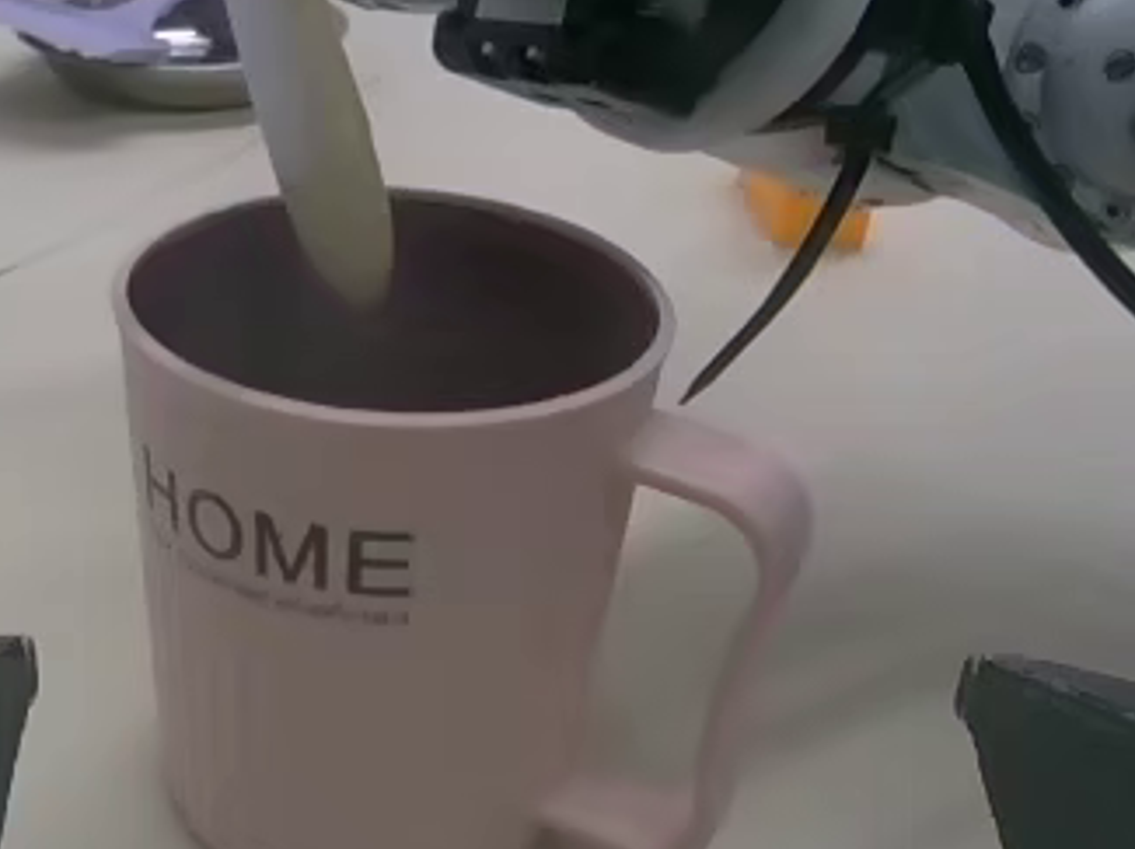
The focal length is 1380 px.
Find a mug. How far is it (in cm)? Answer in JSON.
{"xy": [389, 490], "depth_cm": 18.1}
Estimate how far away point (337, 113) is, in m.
0.196
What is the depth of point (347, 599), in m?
0.193
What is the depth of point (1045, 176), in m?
0.267
